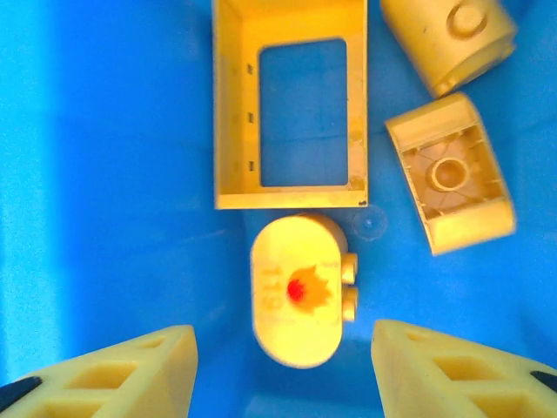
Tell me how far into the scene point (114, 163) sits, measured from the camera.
9.6 centimetres, roughly.
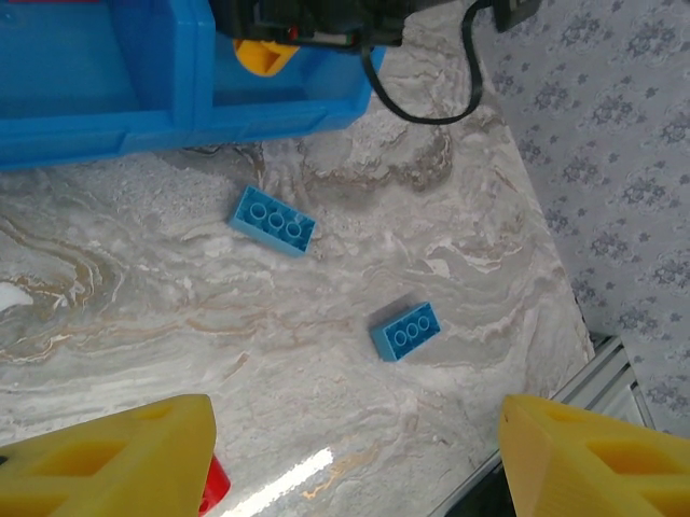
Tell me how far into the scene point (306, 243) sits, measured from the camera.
34.4 centimetres, roughly.
